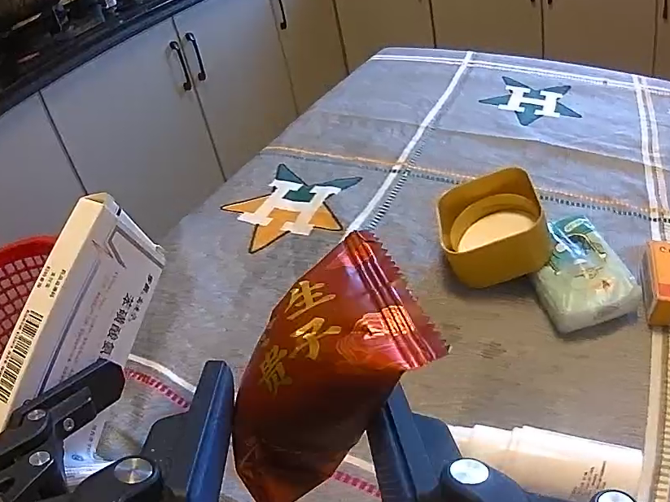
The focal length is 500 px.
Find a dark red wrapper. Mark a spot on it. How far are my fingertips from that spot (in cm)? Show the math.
Where the fingertips would meet: at (298, 382), depth: about 12.9 cm
Dark red wrapper: at (350, 328), depth: about 10.0 cm
Ahead = object depth - fingertip depth = 10.0 - 12.9 = -2.9 cm
Right of the fingertips: about 1.0 cm
Down from the fingertips: about -1.9 cm
Straight-line distance = sqrt(ahead^2 + right^2 + down^2) = sqrt((-2.9)^2 + 1.0^2 + (-1.9)^2) = 3.6 cm
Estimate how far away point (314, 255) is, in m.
0.329
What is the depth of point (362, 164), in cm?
40.6
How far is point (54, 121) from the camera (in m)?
0.867
